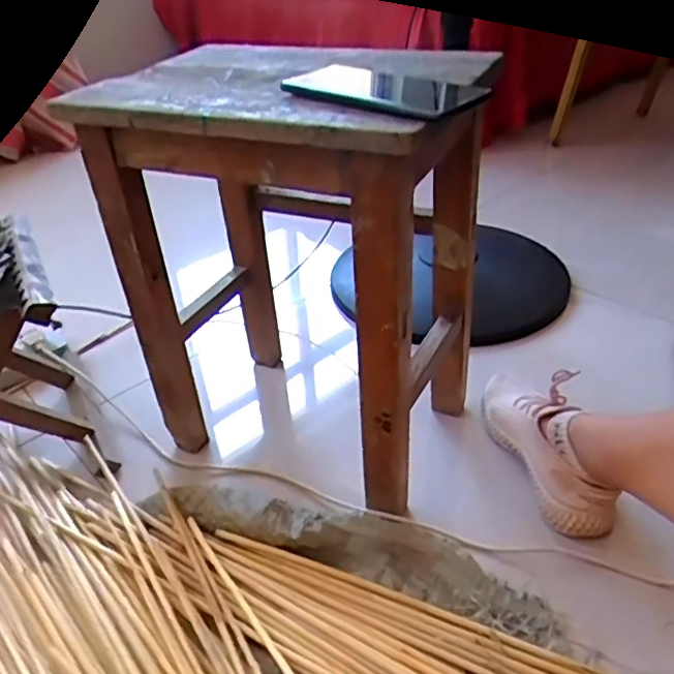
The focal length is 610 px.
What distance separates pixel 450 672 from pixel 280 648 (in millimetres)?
153

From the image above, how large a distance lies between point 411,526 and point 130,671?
0.292m

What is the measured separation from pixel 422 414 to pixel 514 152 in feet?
3.712

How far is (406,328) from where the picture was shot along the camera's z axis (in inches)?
20.66

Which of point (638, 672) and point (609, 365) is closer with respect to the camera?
point (638, 672)

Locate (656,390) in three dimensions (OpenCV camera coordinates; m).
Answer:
(0.545, 0.091, 1.041)

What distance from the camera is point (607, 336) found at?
41.02 inches

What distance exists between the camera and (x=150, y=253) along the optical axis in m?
0.627

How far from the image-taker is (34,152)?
68.68 inches

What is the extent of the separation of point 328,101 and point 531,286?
74.4cm

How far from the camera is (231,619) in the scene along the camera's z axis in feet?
1.897

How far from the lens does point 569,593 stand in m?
0.606

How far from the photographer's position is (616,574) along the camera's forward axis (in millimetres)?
626

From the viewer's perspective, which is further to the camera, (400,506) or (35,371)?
(35,371)

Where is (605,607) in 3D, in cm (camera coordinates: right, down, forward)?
(26.1, 26.3, 59.6)

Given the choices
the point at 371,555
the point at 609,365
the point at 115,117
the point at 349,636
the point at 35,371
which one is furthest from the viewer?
the point at 609,365

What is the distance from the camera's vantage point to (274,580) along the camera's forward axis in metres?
0.611

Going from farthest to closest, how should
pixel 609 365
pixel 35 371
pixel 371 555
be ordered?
pixel 609 365 > pixel 35 371 > pixel 371 555

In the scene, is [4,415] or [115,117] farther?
[4,415]

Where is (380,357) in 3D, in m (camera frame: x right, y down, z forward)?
(0.039, 0.018, 0.541)

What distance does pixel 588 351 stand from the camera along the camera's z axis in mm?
1062

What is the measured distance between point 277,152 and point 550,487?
0.465 m

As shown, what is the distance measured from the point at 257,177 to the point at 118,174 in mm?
156
